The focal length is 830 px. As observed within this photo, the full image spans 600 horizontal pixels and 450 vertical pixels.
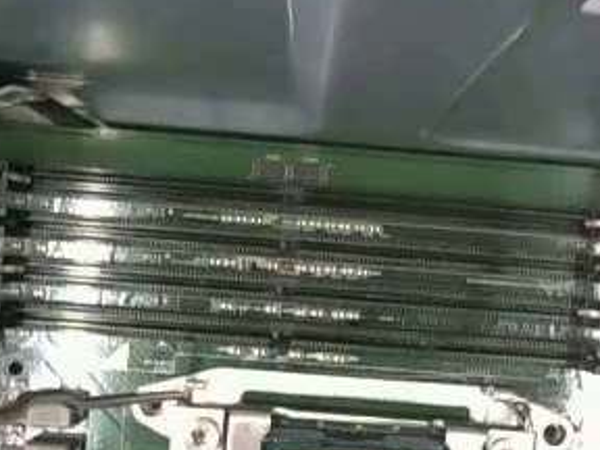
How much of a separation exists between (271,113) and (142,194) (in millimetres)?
38

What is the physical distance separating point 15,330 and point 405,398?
0.302 ft

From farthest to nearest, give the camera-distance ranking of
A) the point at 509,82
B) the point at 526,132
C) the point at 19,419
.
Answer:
the point at 19,419, the point at 526,132, the point at 509,82

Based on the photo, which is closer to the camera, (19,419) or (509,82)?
(509,82)

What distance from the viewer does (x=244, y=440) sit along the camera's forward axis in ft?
0.603

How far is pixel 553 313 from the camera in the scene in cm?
19.0

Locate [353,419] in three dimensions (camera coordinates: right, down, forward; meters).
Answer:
(0.012, 0.045, 0.188)

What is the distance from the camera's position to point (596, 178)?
192mm

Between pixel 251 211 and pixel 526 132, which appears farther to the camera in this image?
pixel 251 211

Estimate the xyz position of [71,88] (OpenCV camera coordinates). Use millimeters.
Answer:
(-48, -28, 178)

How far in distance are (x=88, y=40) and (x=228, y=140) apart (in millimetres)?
60

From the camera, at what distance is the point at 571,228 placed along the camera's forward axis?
191 millimetres

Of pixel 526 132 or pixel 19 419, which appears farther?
pixel 19 419

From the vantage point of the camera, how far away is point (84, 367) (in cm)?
19.3

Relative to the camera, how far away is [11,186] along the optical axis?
18.7 cm

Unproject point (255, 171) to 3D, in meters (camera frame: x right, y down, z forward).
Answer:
(-0.010, -0.012, 0.193)

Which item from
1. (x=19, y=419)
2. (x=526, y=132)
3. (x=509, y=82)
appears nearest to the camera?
(x=509, y=82)

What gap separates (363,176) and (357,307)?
0.030 metres

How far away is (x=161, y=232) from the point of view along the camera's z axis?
19.2cm

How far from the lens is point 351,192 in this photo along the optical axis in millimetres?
193

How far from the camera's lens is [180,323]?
0.631 ft

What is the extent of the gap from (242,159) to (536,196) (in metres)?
0.069

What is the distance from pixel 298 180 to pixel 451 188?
35mm
